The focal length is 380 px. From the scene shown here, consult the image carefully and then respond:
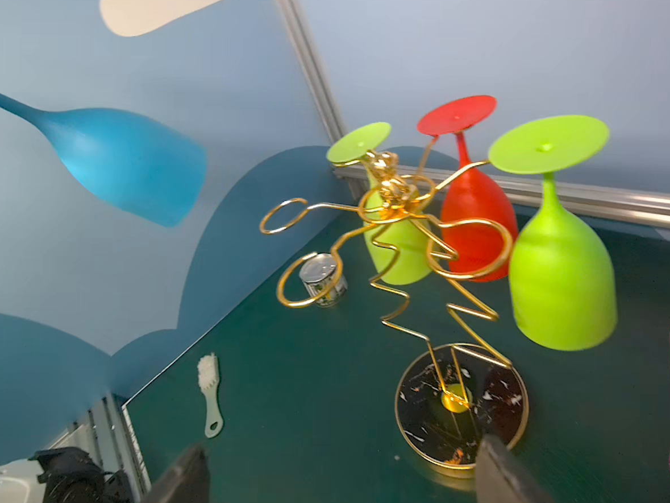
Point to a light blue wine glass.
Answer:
(122,159)

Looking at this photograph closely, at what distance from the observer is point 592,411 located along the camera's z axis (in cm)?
42.1

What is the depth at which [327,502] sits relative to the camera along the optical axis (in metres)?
0.463

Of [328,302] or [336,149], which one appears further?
[328,302]

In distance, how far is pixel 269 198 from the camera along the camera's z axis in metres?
0.910

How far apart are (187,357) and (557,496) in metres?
0.660

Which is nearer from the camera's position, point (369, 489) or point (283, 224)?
point (369, 489)

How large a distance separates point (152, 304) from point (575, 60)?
83.3 centimetres

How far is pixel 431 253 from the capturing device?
1.124 feet

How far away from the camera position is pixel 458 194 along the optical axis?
1.310 feet

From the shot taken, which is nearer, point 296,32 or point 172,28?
point 172,28

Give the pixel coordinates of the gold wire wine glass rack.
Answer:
(394, 200)

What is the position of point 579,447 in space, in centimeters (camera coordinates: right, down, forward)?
(25.1, 18.8, 40.2)

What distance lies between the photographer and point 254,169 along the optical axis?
87.2 cm

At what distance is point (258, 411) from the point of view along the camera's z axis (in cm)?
60.8

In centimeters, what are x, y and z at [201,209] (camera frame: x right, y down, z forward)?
(-28.7, -8.6, 82.2)

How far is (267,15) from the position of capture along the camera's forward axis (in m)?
0.809

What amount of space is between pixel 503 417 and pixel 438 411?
0.240 feet

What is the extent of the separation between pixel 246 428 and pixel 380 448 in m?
0.221
